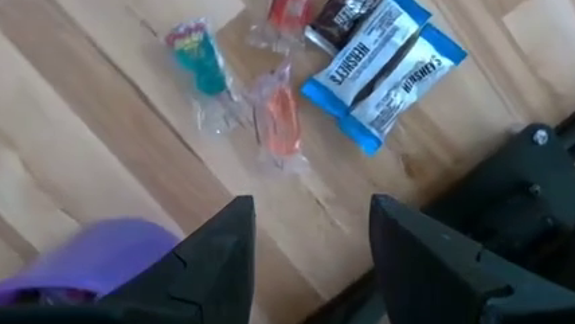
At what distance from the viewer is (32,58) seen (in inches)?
10.74

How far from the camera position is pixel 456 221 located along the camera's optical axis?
0.982ft

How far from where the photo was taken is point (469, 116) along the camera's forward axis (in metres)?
0.310

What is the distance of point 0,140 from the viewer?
284mm

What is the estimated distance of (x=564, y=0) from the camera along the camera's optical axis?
29.5cm

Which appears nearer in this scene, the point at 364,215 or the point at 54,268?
the point at 54,268

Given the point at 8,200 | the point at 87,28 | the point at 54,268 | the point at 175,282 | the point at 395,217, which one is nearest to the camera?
the point at 175,282

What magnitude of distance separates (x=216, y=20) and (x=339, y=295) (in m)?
0.217

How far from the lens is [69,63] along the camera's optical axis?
276 mm

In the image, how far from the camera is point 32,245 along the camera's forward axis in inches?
11.94

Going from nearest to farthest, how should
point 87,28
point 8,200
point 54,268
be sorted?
point 54,268
point 87,28
point 8,200

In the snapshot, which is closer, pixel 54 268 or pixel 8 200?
pixel 54 268

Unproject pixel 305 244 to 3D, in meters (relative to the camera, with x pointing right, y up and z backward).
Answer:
(0.013, -0.059, -0.322)

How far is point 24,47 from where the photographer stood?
27.1 centimetres

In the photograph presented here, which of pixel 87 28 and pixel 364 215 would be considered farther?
pixel 364 215

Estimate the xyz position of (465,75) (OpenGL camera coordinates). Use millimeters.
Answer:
(124, 60, -302)

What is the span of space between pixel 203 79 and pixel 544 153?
232 mm

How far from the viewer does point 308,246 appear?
0.323 m

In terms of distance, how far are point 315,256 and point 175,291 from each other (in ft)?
0.889

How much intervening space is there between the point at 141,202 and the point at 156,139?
0.047m

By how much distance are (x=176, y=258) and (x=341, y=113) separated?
22.6 centimetres

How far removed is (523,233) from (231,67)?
204 millimetres

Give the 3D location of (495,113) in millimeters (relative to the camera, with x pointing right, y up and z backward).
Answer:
(148, 35, -311)
